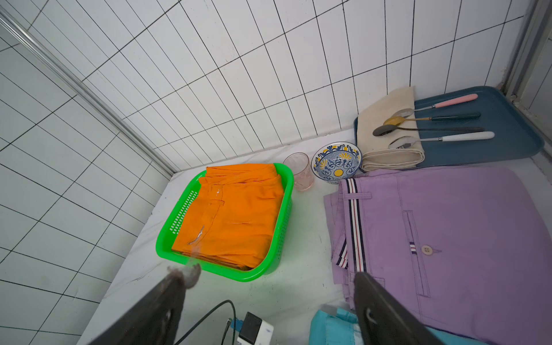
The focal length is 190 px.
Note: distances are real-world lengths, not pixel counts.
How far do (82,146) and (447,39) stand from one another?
107.7 cm

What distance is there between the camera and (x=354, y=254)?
36.3 centimetres

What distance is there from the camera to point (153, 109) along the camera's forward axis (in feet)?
2.311

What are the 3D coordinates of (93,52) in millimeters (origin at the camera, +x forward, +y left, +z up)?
(584, 538, 339)

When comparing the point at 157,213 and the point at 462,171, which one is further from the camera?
the point at 157,213

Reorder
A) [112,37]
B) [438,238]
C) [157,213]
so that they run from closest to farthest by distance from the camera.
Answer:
[438,238]
[112,37]
[157,213]

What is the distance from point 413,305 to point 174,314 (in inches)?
14.03

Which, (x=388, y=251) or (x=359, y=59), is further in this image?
(x=359, y=59)

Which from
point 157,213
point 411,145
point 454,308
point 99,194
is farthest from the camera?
point 157,213

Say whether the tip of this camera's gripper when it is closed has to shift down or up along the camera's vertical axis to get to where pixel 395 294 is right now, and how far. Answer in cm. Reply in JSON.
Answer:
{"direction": "down", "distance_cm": 13.1}

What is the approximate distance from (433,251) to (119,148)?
0.991 meters

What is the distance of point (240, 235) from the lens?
17.38 inches

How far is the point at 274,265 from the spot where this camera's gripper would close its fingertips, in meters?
0.338

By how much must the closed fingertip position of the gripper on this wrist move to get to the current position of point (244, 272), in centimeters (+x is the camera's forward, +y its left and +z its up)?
(26.2, 4.9, -12.1)

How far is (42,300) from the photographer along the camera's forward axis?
0.537 meters

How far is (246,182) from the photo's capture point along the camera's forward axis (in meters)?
0.513

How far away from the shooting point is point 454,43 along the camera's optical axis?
428 mm

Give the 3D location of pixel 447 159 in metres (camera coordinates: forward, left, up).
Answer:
(0.413, -0.379, 0.026)

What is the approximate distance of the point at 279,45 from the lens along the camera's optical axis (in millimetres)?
494

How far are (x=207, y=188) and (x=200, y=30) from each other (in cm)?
39.4

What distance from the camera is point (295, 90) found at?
0.573 metres

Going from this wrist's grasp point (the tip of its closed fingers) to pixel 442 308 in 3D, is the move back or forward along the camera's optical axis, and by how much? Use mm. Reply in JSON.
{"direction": "forward", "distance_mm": 179}

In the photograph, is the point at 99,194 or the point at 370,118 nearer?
the point at 370,118

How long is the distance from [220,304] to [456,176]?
546 mm

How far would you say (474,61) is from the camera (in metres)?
0.442

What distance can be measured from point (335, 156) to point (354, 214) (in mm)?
172

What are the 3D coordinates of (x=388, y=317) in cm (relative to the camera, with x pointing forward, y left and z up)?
(6.8, -4.2, -4.8)
